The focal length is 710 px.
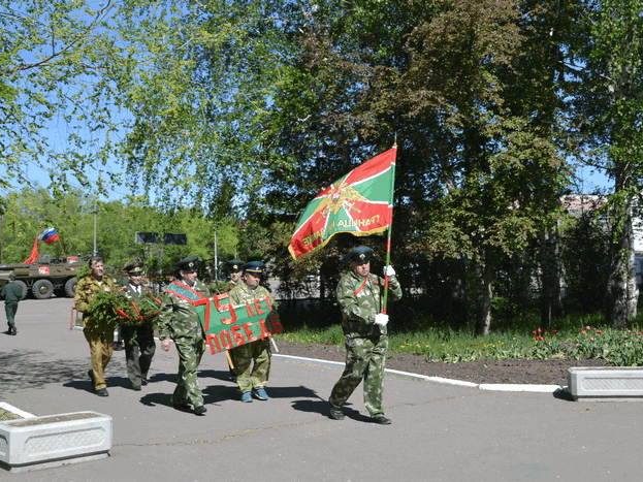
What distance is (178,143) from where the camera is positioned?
57.6 feet

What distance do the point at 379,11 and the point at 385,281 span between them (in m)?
11.5

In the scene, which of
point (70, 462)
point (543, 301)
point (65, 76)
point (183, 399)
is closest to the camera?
point (70, 462)

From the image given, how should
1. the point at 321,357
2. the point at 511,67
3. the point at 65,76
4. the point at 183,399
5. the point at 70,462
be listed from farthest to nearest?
the point at 511,67 > the point at 321,357 > the point at 65,76 > the point at 183,399 > the point at 70,462

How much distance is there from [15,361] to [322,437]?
8265mm

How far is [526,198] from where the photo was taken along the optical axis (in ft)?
49.6

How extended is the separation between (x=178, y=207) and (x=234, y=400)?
12177mm

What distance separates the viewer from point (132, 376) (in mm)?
9790

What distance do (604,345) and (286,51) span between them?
11849 millimetres

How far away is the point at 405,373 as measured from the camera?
10.5 meters

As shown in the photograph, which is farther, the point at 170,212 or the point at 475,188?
the point at 170,212

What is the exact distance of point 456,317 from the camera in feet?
68.0

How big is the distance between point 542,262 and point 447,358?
1065 centimetres

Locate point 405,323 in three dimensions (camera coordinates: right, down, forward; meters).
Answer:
(2.37, 2.34, 20.21)

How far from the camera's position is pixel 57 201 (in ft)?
33.5

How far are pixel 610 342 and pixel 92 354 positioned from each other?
784cm

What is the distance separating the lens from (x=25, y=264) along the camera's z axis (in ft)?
111

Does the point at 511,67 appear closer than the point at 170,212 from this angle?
Yes

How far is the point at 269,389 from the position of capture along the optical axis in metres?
9.71

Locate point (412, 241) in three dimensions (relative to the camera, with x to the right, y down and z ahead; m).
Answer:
(2.04, 0.00, 16.03)

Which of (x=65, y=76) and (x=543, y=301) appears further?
(x=543, y=301)

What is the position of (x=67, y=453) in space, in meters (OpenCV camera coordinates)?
(-2.15, 1.80, 6.06)

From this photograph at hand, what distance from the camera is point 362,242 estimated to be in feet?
55.0
